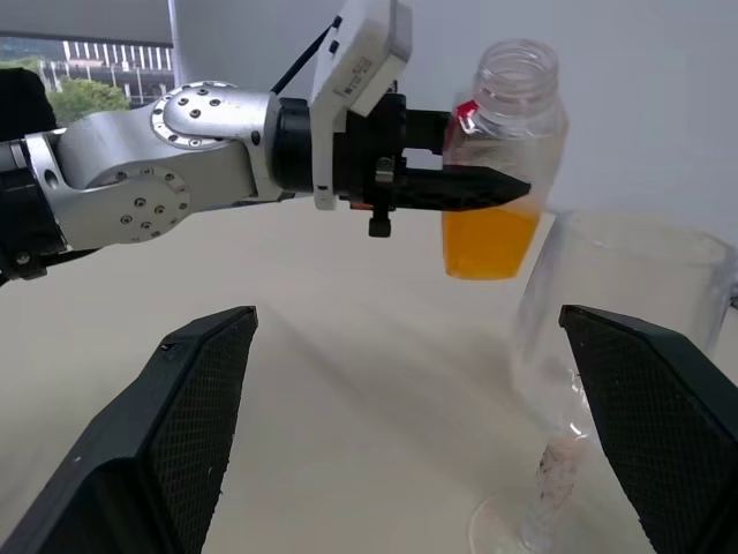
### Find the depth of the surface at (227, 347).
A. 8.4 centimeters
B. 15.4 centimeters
A. 8.4 centimeters

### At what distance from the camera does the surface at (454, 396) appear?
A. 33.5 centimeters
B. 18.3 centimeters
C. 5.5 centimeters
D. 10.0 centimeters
A. 33.5 centimeters

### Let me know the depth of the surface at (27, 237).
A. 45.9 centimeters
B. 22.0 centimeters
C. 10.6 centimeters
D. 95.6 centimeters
B. 22.0 centimeters

